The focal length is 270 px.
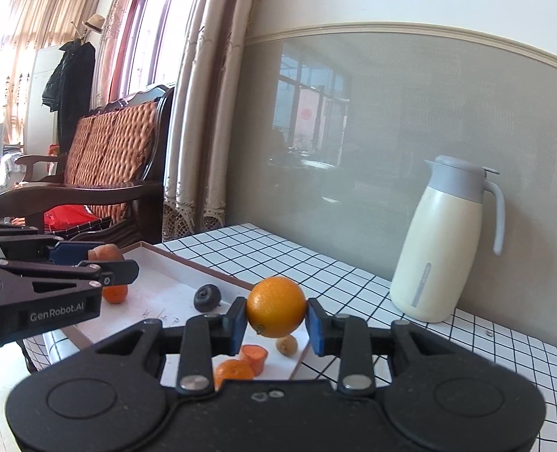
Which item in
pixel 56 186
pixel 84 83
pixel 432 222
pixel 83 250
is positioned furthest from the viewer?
pixel 84 83

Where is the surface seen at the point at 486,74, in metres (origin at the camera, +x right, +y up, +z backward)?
(0.411, 0.309, -0.366)

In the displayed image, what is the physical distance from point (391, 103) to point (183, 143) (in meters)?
0.535

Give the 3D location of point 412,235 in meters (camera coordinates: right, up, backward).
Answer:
(0.223, -0.014, -0.422)

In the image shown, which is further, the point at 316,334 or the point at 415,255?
the point at 415,255

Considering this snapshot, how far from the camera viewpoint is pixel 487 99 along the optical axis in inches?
14.91

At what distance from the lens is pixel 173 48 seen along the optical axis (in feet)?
3.839

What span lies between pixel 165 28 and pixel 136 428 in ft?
5.798

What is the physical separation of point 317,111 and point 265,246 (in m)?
0.348

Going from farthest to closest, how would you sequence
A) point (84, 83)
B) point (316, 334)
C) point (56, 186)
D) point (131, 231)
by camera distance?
point (84, 83), point (131, 231), point (56, 186), point (316, 334)

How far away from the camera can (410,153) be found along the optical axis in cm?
50.5

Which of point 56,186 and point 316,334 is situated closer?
point 316,334

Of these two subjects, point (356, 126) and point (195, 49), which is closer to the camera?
point (356, 126)

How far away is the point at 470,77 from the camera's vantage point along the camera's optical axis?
1.282 ft

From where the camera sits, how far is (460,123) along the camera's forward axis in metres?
0.428

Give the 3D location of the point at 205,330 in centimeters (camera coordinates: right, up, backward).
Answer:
(-2.4, -3.4, -8.4)

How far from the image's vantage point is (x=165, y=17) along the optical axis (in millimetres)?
1167

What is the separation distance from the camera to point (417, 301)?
402mm

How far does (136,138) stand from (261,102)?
49.3cm

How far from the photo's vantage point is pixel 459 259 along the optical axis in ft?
1.196

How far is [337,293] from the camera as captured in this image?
47.5 cm

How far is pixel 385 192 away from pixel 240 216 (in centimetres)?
43.5

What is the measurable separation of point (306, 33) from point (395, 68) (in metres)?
0.266
